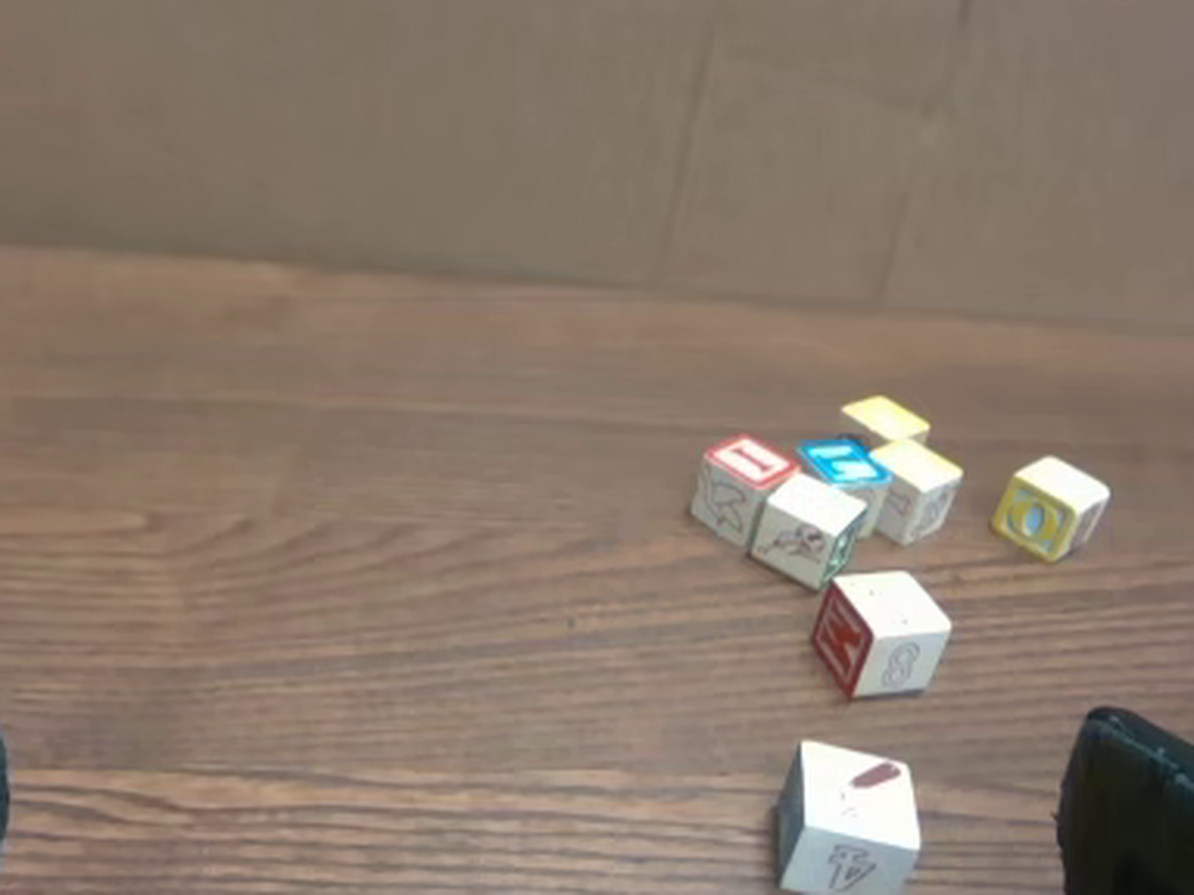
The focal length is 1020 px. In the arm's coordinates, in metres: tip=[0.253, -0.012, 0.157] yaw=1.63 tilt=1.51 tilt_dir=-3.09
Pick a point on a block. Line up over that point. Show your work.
Block: pixel (849, 840)
Spot straight below the gripper: below the image
Gap right in the image ≈ 0.106 m
Gap up in the image ≈ 0.107 m
Image right, in the arm's axes = (cos(yaw), sin(yaw)) = (cos(1.63), sin(1.63)) = (-0.059, 0.998)
Image up, in the arm's axes = (-sin(yaw), cos(yaw)) = (-0.998, -0.059)
Move = gap right × image right + gap up × image up = 0.106 × (-0.059, 0.998) + 0.107 × (-0.998, -0.059) = (-0.113, 0.099) m
New position = tip + move = (0.253, -0.012) + (-0.113, 0.099) = (0.140, 0.087) m
Distance to move = √((-0.113)² + 0.099²) = 0.150 m
Lined up before moving (within 0.02 m)? 0.150 ≥ 0.02, so no
